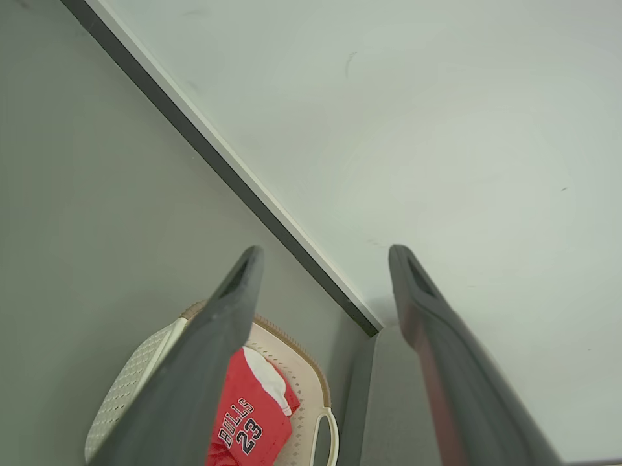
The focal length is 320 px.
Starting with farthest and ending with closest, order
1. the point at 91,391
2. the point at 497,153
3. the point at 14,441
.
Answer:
the point at 497,153, the point at 91,391, the point at 14,441

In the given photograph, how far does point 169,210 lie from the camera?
567 mm

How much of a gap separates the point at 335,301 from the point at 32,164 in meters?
0.70

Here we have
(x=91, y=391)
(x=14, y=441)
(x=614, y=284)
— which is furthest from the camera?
(x=614, y=284)

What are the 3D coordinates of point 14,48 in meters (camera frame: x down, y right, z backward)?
(-0.272, -0.437, -0.442)

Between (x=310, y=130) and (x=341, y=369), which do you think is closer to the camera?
(x=310, y=130)

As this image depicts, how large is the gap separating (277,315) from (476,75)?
576 mm

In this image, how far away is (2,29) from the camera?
17.18 inches

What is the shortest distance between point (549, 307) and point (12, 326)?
1.00 meters

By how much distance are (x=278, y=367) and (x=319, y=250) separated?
319 millimetres

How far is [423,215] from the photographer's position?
2.127ft

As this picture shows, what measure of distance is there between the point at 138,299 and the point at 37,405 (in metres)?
0.17

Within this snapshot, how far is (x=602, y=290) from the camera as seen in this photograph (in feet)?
2.21

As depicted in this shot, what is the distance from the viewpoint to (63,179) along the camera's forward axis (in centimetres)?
44.3

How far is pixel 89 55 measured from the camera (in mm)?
538

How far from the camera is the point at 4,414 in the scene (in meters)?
0.32

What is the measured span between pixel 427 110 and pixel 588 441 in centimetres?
149.9

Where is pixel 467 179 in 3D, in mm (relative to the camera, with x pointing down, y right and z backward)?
(-100, 293, -579)

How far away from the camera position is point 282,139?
23.72 inches

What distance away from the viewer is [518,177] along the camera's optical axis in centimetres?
55.3

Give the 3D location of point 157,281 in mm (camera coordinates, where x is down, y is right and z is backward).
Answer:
(76, -242, -506)

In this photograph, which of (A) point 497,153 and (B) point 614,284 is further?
(B) point 614,284
